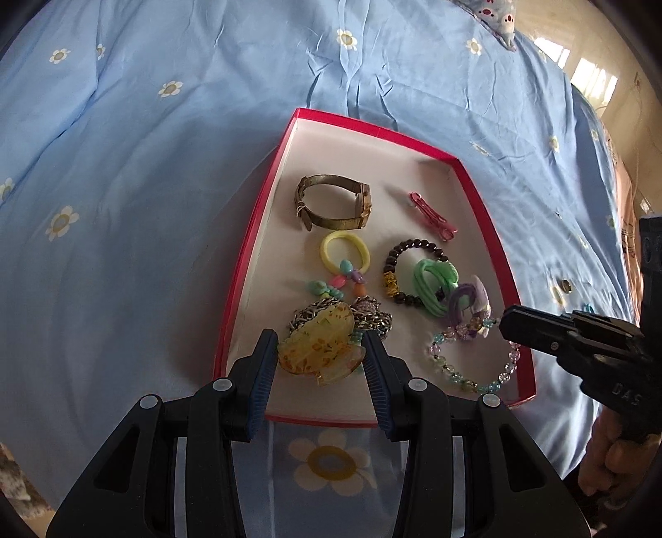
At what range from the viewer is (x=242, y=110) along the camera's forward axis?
30.6cm

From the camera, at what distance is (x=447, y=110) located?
39.3cm

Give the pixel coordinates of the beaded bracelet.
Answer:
[472,373]

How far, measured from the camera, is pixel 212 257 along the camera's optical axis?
156mm

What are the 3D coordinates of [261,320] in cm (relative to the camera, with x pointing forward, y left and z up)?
(14.2, 3.3, -2.8)

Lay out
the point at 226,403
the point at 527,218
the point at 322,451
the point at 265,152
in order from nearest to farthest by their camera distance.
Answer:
the point at 226,403, the point at 322,451, the point at 265,152, the point at 527,218

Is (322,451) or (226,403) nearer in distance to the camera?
(226,403)

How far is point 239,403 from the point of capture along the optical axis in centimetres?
7.0

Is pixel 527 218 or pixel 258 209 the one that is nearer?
pixel 258 209

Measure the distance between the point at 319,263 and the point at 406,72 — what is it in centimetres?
46.6

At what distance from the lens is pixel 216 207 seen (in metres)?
0.18

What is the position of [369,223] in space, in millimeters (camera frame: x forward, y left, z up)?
(203, -41, 40)

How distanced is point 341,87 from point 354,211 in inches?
12.61

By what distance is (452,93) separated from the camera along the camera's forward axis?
384 millimetres

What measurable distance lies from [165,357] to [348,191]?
0.626 feet

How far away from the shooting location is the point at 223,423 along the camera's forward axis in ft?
0.20

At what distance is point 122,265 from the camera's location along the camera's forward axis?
0.16m

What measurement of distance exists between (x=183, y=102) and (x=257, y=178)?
0.852 ft
